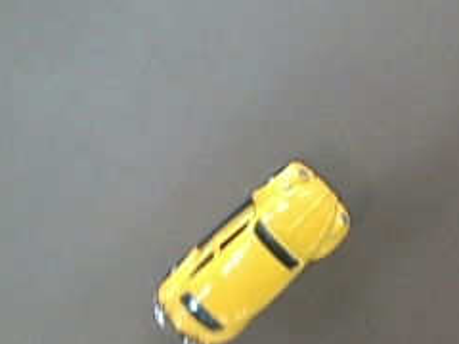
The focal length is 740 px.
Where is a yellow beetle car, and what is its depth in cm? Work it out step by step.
Position in the image: (291, 222)
Edge pixels: (172, 330), (330, 188)
Apparent span = sqrt((330 - 172)^2 + (330 - 188)^2) = 212 px
Physical span: about 10.9 cm
Distance from the camera = focal length * physical span / apparent span = 740 * 10.9 / 212 = 38.0 cm
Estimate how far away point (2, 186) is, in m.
0.374
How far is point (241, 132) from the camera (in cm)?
38.3
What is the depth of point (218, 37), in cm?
37.2
